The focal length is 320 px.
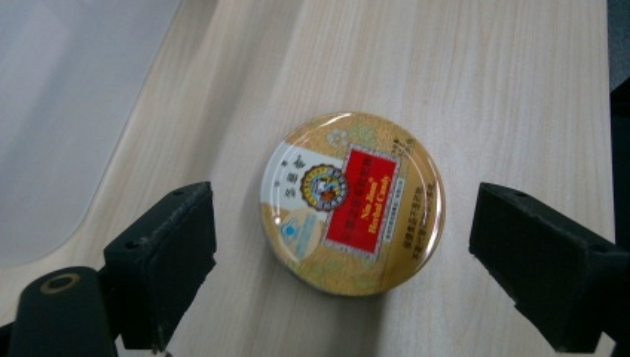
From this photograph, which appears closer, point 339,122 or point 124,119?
point 339,122

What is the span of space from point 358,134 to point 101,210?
0.11 m

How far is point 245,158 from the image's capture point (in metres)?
0.15

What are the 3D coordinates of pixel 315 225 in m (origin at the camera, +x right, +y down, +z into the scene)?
(0.000, 0.017, 0.118)

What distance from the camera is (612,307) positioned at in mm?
63

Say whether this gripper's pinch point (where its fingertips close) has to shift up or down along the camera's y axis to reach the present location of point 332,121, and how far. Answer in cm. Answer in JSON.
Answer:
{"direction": "up", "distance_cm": 3.0}

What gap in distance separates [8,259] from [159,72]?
102mm

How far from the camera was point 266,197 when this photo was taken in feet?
0.39

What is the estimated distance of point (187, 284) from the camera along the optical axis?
0.08m

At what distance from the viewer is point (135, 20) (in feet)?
0.54

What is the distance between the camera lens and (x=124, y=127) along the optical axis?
149mm

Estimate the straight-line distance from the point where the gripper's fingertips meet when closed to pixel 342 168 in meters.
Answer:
0.02

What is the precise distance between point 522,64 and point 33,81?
24.6cm

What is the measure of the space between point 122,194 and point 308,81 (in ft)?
0.33

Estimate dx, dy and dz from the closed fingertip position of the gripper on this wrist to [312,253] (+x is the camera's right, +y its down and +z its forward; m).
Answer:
(-0.010, 0.019, 0.001)

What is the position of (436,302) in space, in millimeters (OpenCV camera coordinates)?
(51, 52, 135)

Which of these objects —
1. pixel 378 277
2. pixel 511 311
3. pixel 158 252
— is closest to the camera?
pixel 158 252

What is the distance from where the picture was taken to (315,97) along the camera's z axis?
158mm

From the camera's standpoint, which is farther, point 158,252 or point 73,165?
point 73,165

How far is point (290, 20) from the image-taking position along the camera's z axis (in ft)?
0.56

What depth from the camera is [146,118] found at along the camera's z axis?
0.495 feet

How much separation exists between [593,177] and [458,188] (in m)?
0.07

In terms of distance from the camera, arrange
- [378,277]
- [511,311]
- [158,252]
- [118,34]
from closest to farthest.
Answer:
[158,252] < [378,277] < [511,311] < [118,34]

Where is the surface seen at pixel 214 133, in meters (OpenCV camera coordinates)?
(-0.047, -0.021, 0.151)

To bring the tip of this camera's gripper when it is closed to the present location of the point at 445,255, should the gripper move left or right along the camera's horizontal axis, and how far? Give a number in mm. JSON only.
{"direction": "right", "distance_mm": 47}

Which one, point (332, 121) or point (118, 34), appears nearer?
point (332, 121)

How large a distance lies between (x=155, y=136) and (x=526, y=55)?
0.639 feet
